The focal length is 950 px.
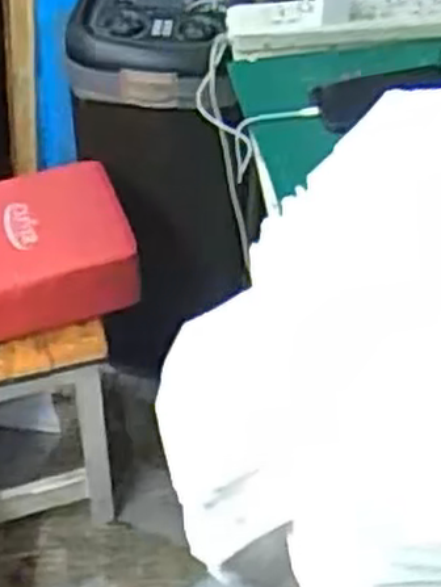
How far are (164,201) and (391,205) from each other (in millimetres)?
699

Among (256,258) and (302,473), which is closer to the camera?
(302,473)

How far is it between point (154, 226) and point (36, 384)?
0.28m

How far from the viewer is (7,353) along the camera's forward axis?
120.9 cm

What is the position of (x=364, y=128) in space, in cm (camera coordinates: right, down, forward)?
(9.9, -11.4, 65.0)

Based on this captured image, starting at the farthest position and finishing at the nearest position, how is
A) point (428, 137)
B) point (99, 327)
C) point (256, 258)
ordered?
point (99, 327), point (256, 258), point (428, 137)

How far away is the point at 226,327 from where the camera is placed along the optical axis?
2.363ft

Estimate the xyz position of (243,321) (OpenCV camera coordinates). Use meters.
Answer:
(0.017, 0.021, 0.715)

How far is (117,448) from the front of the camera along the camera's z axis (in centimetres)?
159.0

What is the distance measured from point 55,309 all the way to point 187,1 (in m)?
0.47

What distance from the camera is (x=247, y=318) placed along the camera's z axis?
2.343 feet

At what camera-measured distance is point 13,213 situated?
123.5 cm

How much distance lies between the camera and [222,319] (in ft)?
2.36

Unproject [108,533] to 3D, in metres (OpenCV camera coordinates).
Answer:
(-0.179, 0.383, 1.524)

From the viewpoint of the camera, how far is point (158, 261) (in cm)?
134.7

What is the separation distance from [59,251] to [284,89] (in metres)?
0.35

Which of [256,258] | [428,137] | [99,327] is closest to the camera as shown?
[428,137]

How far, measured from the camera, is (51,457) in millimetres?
1702

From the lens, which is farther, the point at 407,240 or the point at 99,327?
the point at 99,327

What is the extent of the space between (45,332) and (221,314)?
1.794ft

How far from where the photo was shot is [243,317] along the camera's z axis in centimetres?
71.4

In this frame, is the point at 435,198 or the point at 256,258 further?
the point at 256,258

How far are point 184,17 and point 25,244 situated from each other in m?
0.39
